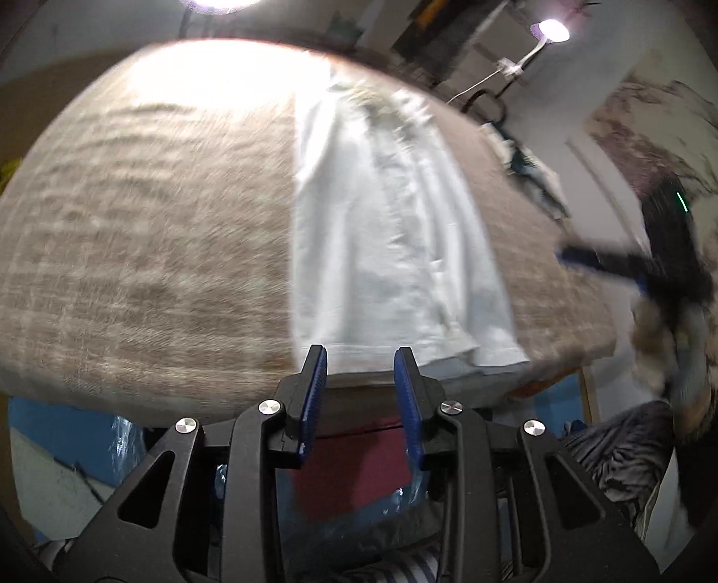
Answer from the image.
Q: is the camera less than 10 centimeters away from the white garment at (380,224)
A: No.
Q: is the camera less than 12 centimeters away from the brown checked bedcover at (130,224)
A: No.
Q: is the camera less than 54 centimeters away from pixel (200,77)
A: Yes.
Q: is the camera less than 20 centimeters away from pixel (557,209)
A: No.
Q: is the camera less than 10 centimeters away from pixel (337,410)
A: No.
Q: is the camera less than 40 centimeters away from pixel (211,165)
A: Yes.
